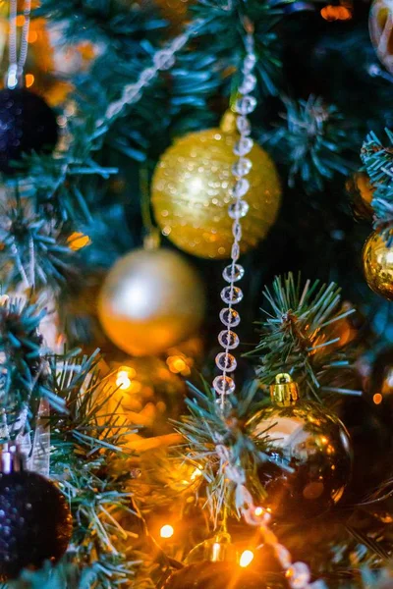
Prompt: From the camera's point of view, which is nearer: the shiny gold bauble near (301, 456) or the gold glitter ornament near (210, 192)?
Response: The shiny gold bauble is in front.

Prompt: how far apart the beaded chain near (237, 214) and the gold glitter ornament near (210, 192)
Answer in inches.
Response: Somewhere around 1.5 inches.

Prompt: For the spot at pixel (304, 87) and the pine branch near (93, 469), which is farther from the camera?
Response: That would be the spot at pixel (304, 87).

